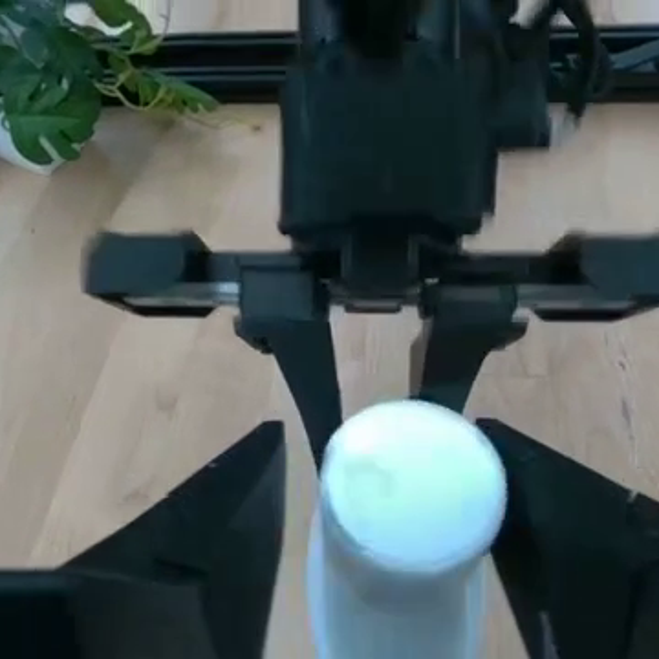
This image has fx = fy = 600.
**distance from fingertips to the plant? Roughly is fine.**
Close to 13 in.

